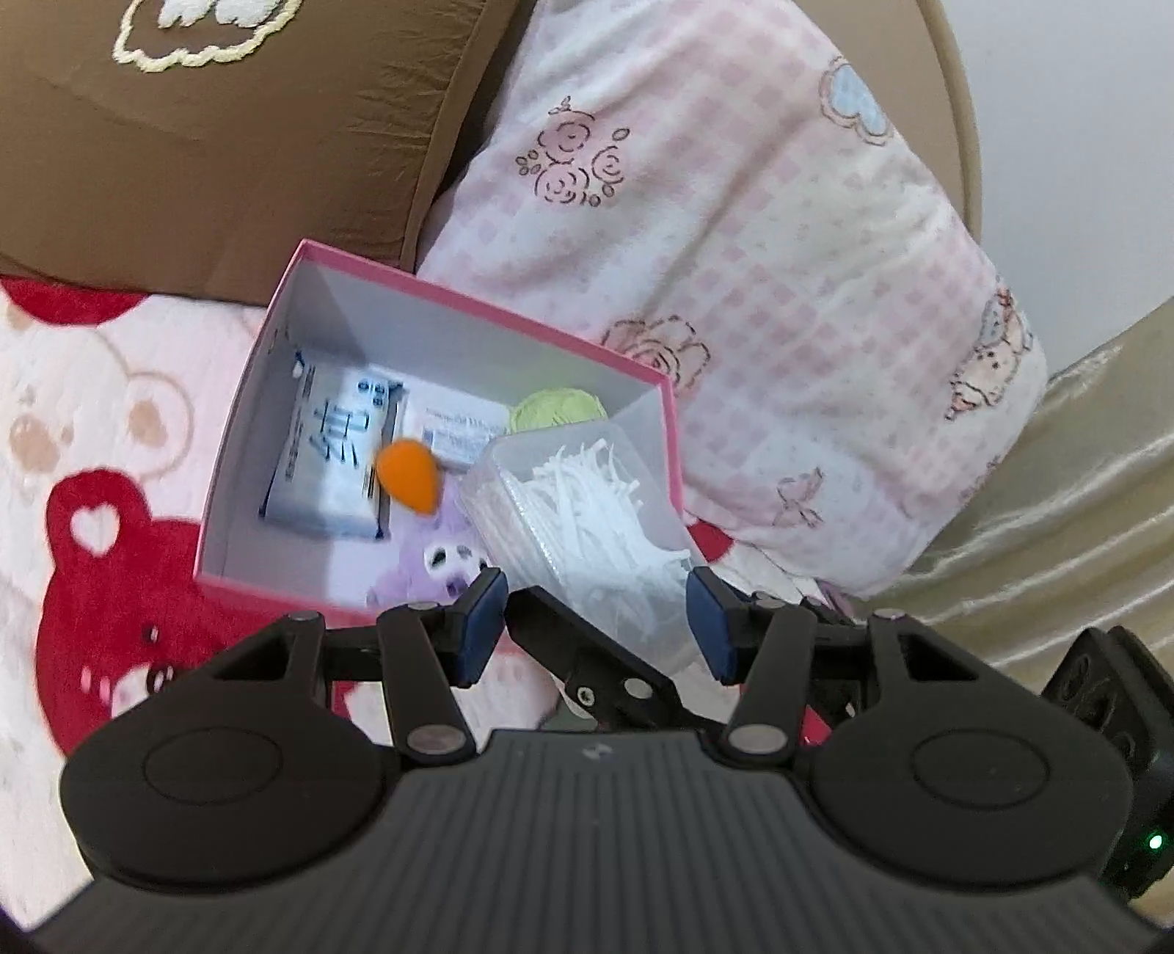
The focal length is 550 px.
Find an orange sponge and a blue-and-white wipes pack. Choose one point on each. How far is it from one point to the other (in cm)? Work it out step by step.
Orange sponge: pixel (405, 465), depth ≈ 34.0 cm
Blue-and-white wipes pack: pixel (323, 492), depth ≈ 31.9 cm
Offset in the image plane ≈ 5.3 cm
Depth offset = 34.0 - 31.9 = 2.1 cm
Total distance = sqrt(offset in the image plane^2 + depth offset^2) = sqrt(5.3^2 + 2.1^2) = 5.7 cm
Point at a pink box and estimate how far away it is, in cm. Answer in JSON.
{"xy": [336, 303], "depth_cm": 32.7}
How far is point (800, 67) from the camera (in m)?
0.270
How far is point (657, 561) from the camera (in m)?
0.174
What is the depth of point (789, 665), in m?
0.079
